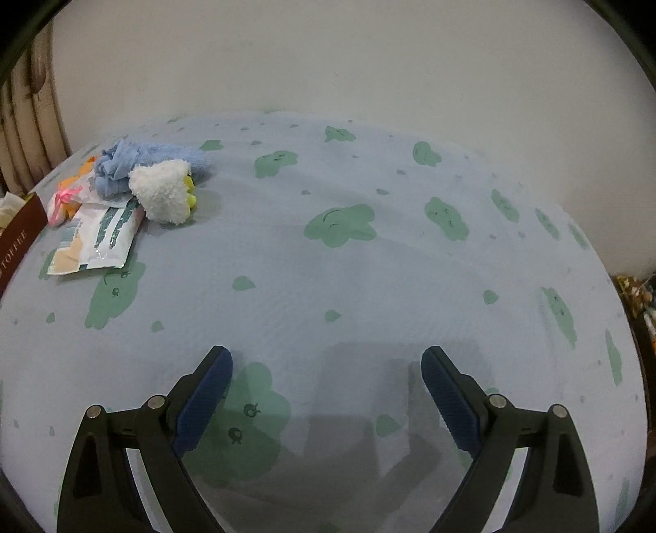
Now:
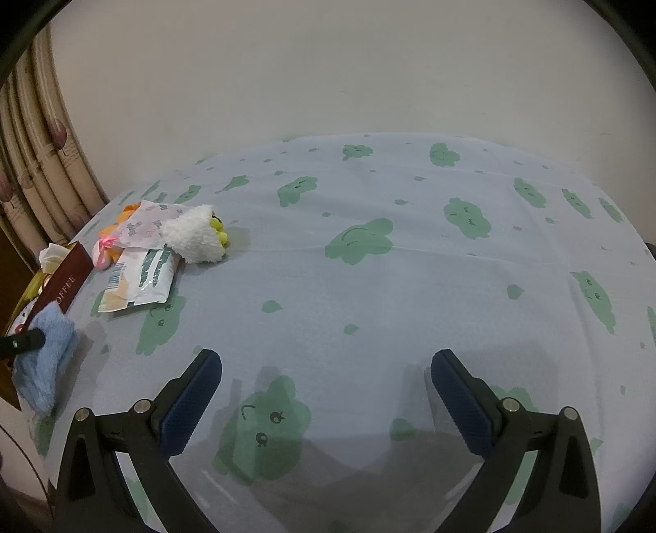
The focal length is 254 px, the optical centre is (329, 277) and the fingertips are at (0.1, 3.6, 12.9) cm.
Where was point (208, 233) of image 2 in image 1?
[179, 187]
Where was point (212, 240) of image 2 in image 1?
[180, 197]
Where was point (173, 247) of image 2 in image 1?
[137, 195]
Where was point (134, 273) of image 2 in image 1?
[90, 231]
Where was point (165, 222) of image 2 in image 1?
[134, 168]
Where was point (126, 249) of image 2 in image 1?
[84, 205]
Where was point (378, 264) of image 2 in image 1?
[359, 251]
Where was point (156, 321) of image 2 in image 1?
[109, 289]
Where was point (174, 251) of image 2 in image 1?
[138, 202]
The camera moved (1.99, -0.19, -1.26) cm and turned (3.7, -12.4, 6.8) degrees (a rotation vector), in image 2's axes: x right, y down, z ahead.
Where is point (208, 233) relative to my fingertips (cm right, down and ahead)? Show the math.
In image 1: (179, 187)
Lens distortion: too large to triangulate
Estimated depth ≈ 18.1 cm
Right of the camera ≈ -9.4 cm
Down from the camera ≈ -3.4 cm
Offset = (right, down, depth) - fingertips = (-9.4, -3.4, 18.1) - (0.1, 3.6, 12.9) = (-9.5, -7.0, 5.2) cm
Between the fingers? no
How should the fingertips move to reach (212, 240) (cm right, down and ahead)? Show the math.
In image 1: (180, 197)
Lens distortion: too large to triangulate
Estimated depth ≈ 18.5 cm
Right of the camera ≈ -9.3 cm
Down from the camera ≈ -2.9 cm
Offset = (right, down, depth) - fingertips = (-9.3, -2.9, 18.5) - (0.1, 3.6, 12.9) = (-9.4, -6.5, 5.6) cm
Between the fingers? no
